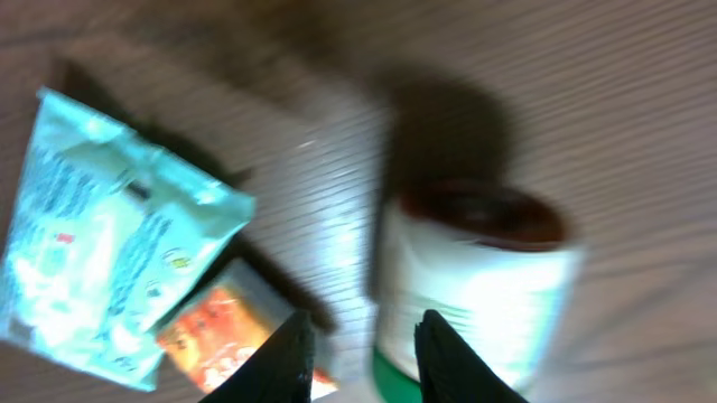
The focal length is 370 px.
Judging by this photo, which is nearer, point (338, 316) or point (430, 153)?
point (430, 153)

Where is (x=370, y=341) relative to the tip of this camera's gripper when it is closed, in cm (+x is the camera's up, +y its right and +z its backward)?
(-4.3, 0.6, -10.3)

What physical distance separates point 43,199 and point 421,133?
0.146 m

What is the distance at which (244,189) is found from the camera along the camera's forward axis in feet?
0.524

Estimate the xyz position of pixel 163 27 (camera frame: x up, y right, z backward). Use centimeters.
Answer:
(6.5, -7.3, -13.3)

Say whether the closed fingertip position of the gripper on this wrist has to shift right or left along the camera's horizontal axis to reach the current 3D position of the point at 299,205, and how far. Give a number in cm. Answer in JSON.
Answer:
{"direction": "left", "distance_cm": 2.7}

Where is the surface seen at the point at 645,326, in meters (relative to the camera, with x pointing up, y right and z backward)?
(-0.072, 0.163, -0.206)

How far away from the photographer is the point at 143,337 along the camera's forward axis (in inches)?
6.28

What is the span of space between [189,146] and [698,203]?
0.239 metres

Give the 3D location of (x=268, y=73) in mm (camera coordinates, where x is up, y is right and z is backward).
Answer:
(50, -36, -142)

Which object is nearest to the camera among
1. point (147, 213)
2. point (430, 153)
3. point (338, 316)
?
point (147, 213)

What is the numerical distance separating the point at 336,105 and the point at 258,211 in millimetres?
59

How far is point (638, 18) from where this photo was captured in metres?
0.142

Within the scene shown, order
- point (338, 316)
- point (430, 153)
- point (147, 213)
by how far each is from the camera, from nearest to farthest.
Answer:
1. point (147, 213)
2. point (430, 153)
3. point (338, 316)

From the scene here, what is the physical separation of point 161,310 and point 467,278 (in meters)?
0.123

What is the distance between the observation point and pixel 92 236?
0.446 ft

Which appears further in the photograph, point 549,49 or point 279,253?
point 279,253

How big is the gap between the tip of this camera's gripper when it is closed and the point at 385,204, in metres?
0.079

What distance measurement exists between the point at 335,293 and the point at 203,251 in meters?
0.070

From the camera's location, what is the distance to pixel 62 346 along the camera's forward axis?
16.0 cm

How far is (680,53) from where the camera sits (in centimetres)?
14.8

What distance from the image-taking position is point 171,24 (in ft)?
0.436

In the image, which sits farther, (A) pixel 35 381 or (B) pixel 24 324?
(A) pixel 35 381

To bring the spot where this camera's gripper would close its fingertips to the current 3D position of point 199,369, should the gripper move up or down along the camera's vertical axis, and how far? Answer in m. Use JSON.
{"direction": "down", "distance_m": 0.039}

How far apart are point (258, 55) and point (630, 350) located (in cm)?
25.7

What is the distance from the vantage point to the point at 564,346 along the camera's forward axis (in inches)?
8.21

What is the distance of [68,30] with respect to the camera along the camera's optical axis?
0.432 feet
